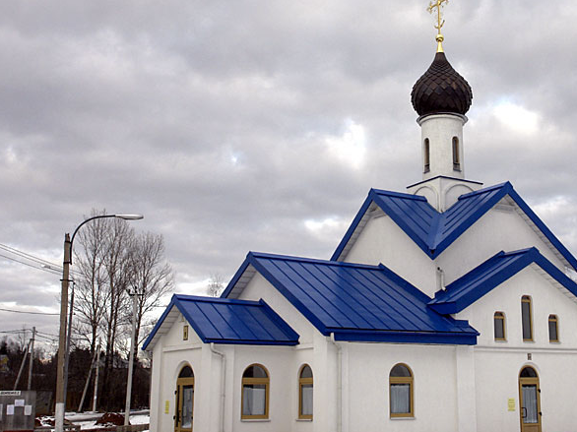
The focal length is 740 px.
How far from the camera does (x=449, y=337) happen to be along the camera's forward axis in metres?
20.1

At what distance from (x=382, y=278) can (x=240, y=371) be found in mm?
6352

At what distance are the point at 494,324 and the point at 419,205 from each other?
562 cm

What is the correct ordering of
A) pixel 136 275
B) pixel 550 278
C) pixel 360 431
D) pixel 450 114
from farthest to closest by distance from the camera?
pixel 136 275 > pixel 450 114 > pixel 550 278 > pixel 360 431

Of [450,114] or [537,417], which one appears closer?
[537,417]

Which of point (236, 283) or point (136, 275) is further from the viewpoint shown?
point (136, 275)

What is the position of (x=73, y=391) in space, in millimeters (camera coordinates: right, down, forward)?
(-15283, 12475, 53691)

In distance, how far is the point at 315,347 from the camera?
1882 cm

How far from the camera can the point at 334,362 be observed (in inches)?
727

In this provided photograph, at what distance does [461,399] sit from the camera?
20.0 metres

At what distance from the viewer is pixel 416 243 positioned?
2284 cm

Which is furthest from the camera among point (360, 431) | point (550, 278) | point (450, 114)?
point (450, 114)

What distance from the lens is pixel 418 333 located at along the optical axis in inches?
770

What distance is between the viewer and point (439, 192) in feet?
83.7

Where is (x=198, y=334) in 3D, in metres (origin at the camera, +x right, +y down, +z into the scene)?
(-2.25, 2.97, 18.79)

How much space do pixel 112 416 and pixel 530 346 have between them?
75.0ft

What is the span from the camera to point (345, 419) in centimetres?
1831

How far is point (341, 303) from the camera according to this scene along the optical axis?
20.1m

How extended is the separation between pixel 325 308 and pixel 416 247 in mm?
4905

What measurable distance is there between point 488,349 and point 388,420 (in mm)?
3958

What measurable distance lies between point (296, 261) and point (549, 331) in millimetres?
7968

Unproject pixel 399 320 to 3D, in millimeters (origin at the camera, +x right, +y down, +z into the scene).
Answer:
(2978, 2806, 19897)
